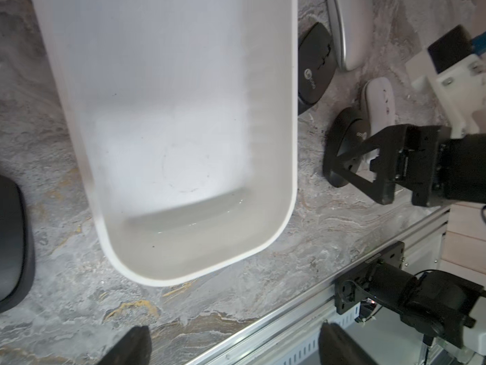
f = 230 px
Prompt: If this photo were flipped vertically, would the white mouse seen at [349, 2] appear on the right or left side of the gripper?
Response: right

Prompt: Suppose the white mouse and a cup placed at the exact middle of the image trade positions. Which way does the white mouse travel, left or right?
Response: left

